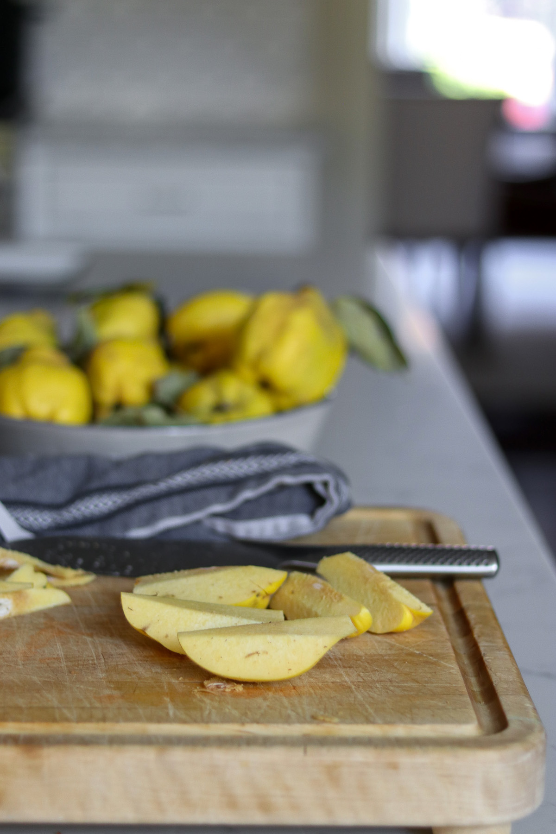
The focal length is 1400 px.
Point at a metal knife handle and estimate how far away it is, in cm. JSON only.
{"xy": [410, 559], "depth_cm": 83.3}
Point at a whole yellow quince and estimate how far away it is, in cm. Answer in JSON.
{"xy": [292, 347], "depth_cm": 95.1}
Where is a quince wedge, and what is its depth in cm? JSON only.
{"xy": [264, 648], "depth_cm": 70.0}
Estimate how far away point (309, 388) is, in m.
0.972
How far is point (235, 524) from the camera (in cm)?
89.4
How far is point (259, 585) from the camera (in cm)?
77.4
